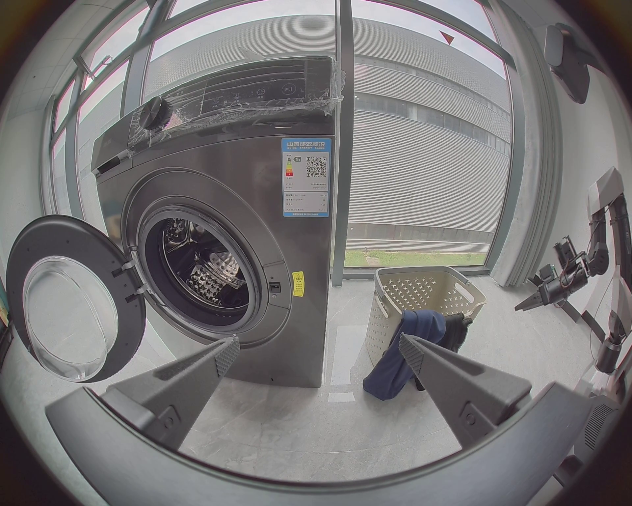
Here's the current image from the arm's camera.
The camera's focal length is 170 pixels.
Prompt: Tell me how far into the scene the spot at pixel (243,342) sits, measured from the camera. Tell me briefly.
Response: Close to 39.8 cm.

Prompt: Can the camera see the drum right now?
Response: yep

